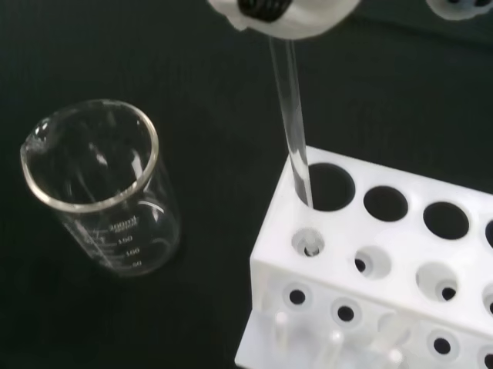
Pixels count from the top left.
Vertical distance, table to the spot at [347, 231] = 0.088 metres
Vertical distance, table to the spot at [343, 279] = 0.089 metres
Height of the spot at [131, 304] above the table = 0.000 metres
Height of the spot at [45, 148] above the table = 0.085 metres
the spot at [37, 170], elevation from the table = 0.088 metres
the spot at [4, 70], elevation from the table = 0.000 metres
